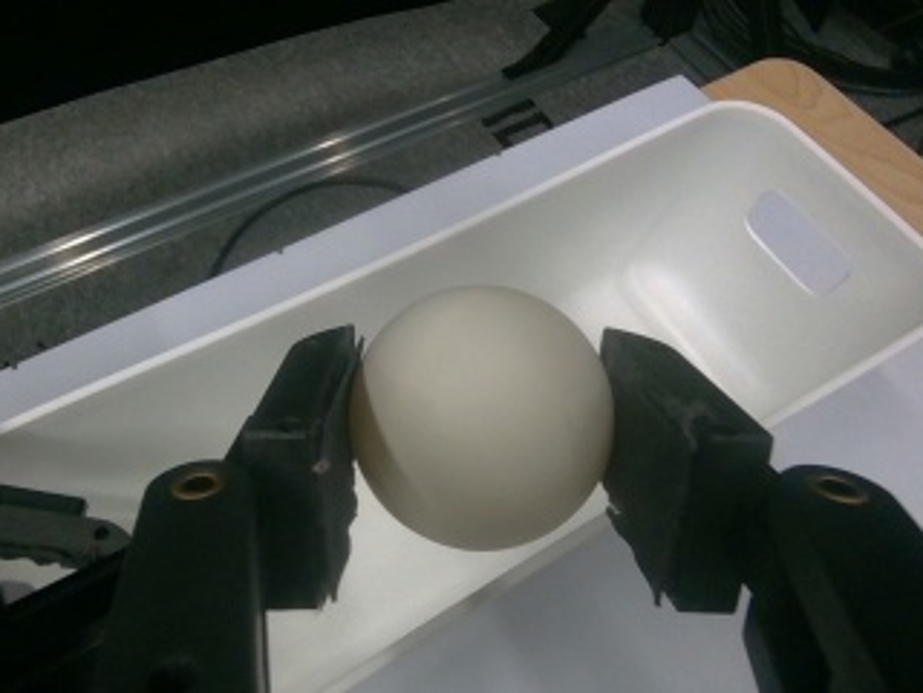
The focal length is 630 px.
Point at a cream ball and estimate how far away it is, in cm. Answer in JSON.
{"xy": [477, 417], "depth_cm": 8.3}
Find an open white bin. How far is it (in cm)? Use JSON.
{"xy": [800, 186], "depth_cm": 20.9}
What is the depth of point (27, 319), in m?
1.077
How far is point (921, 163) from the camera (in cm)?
35.2
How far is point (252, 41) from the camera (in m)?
1.153
